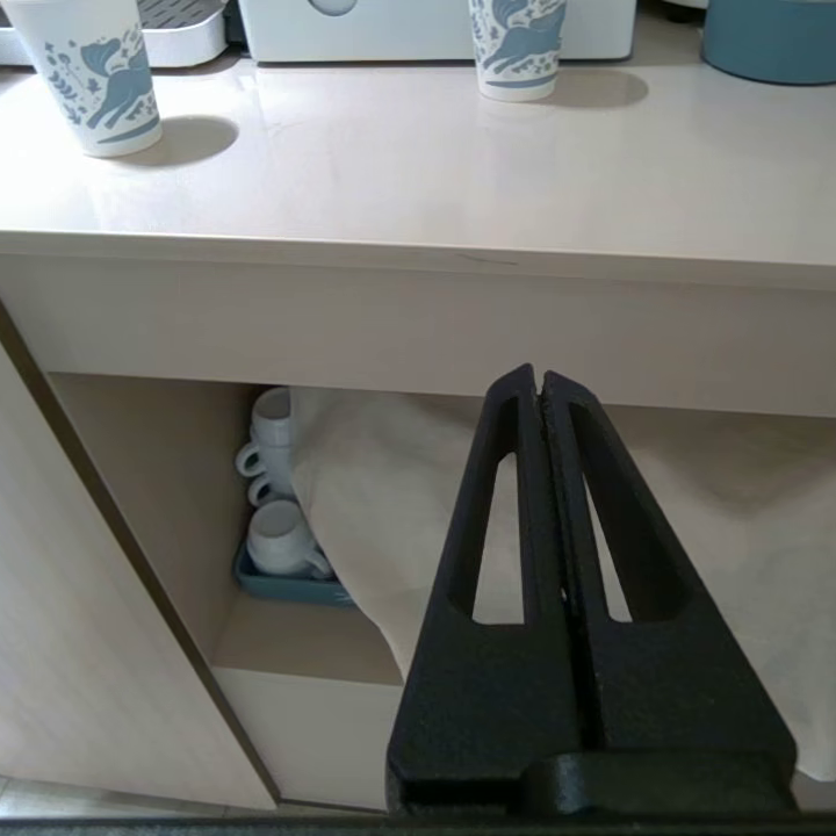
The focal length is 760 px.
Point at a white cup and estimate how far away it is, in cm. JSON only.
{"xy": [283, 549], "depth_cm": 76.4}
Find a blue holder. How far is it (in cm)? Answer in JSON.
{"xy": [784, 42], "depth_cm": 49.6}
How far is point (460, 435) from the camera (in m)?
0.703
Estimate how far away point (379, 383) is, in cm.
44.9
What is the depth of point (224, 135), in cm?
47.2
